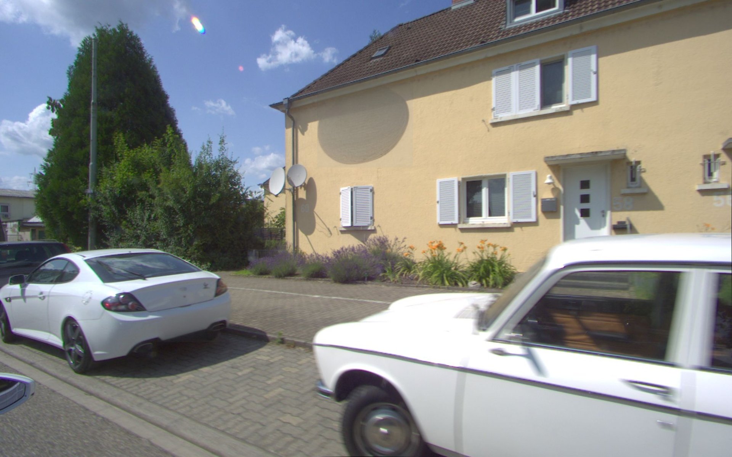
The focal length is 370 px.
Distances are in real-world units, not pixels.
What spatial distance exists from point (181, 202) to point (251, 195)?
2.61 m

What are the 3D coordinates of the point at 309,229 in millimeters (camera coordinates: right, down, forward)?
(-2168, -209, 14284)

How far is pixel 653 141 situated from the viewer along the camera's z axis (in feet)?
28.4

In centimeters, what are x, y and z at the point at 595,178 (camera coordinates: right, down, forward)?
(578, -138, 945)

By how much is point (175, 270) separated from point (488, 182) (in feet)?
28.3

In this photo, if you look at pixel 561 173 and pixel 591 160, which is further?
pixel 561 173

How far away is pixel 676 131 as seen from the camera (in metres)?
8.43

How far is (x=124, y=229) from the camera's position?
17.5m

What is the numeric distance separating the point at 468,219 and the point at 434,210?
1.07m

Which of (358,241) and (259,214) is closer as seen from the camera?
(358,241)

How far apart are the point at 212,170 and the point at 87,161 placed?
907 centimetres

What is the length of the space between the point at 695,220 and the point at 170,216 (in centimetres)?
1633

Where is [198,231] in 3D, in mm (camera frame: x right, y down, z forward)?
(-6539, -160, 14567)

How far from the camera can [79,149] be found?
771 inches

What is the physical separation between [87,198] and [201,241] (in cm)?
874

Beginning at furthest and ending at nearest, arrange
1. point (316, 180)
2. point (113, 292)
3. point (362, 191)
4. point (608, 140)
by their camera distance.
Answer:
point (316, 180) > point (362, 191) > point (608, 140) > point (113, 292)

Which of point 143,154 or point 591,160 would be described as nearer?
point 591,160

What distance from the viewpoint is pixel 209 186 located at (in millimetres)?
15140

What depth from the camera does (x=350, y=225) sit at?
42.3 feet

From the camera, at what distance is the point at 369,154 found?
12812 millimetres

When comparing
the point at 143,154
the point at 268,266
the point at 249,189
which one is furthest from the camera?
the point at 143,154

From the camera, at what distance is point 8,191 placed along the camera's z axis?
179ft

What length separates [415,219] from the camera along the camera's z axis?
11.9 meters
